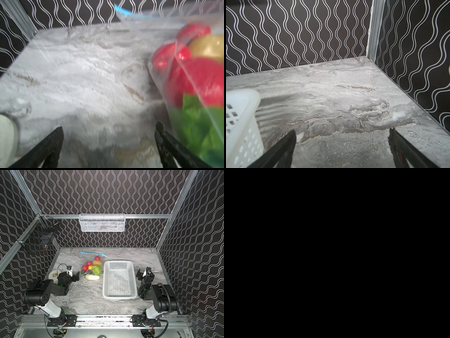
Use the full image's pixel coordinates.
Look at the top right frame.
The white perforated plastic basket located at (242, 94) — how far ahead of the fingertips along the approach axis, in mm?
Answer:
In the gripper's forward direction, the gap from the tips to the white perforated plastic basket located at (242, 94) measures 56 mm.
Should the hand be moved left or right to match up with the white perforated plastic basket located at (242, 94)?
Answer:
In the photo, the white perforated plastic basket located at (242, 94) is found to the left of the gripper.
